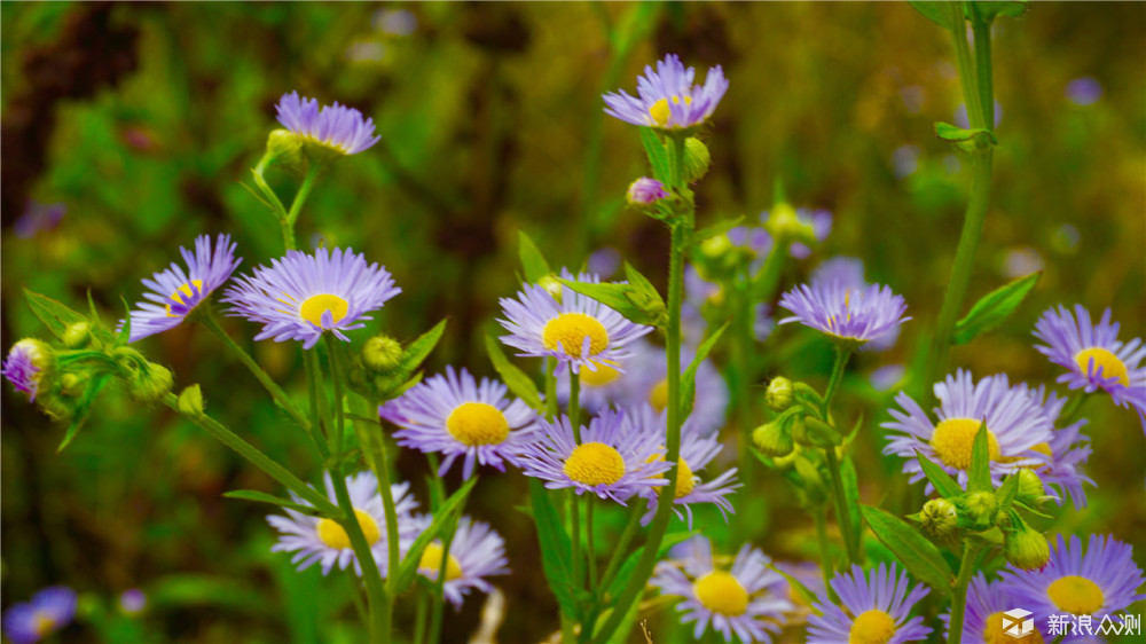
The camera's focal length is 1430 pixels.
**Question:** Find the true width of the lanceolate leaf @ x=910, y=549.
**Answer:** 4 mm

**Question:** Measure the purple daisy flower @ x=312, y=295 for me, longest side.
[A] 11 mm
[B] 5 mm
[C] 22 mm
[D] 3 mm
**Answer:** C

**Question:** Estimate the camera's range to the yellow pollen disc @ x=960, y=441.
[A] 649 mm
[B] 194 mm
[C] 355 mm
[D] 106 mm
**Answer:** B

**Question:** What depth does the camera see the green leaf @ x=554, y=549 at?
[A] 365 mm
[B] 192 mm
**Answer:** B

